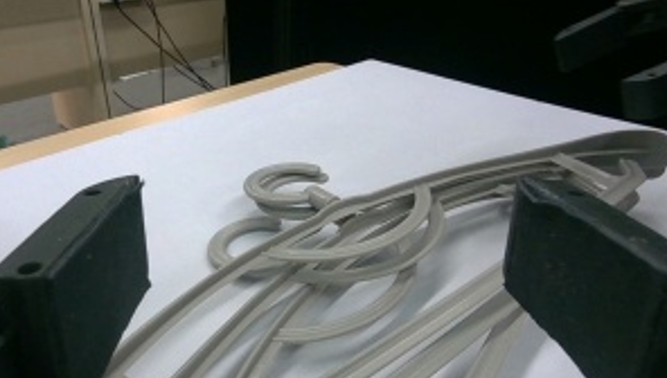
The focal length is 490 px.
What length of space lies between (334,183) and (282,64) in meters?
1.208

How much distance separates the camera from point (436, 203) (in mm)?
323

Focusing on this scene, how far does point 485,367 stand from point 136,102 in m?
2.090

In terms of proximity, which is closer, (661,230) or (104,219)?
(104,219)

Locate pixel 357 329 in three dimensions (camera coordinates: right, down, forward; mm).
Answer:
(11, 72, 256)

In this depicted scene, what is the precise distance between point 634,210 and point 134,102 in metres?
2.028

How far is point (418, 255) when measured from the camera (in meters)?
0.289

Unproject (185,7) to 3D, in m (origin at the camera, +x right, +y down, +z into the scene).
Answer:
(-0.531, -0.653, 1.689)

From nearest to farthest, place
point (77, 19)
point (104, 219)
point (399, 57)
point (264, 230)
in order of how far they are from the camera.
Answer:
point (104, 219) → point (264, 230) → point (399, 57) → point (77, 19)

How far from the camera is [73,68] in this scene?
5.038 feet

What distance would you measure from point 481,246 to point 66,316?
1.014 feet

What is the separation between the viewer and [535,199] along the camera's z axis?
0.094 meters

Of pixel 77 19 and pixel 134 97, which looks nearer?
pixel 77 19

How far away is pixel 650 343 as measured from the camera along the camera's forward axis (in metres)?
0.072

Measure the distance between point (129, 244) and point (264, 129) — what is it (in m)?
0.422

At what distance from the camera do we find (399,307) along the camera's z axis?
0.944 ft

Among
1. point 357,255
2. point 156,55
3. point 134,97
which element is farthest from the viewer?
point 134,97

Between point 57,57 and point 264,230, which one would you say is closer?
point 264,230

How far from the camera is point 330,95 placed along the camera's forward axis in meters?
0.598

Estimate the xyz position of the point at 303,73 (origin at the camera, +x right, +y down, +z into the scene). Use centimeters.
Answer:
(-4.7, -17.4, 72.6)

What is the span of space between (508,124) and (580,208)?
46.6 centimetres

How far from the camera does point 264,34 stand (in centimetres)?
151.0

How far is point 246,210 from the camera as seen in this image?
36.8 centimetres
